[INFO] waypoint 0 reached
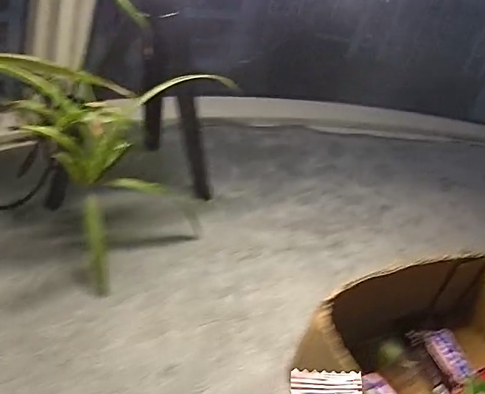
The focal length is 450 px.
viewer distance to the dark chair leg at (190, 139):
0.36 m
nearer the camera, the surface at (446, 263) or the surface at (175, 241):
the surface at (446, 263)
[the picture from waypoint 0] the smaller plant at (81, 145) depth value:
0.28 m
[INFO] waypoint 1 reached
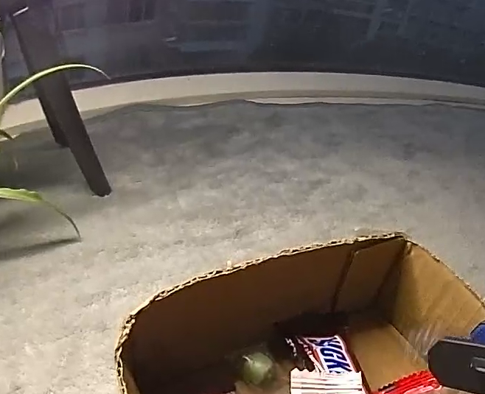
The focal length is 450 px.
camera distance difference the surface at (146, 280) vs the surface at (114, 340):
0.04 m
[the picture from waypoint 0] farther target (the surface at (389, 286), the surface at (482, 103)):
the surface at (482, 103)
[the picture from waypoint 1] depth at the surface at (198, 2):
0.47 m
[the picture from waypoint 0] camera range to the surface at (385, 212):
0.43 m
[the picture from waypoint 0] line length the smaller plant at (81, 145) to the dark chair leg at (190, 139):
0.10 m
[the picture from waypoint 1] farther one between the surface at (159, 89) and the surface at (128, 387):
the surface at (159, 89)
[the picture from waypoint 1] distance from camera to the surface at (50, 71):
0.28 m
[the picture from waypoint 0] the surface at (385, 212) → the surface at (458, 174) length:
0.22 m
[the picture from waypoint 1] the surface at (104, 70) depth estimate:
0.47 m
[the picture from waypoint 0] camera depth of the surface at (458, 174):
0.58 m
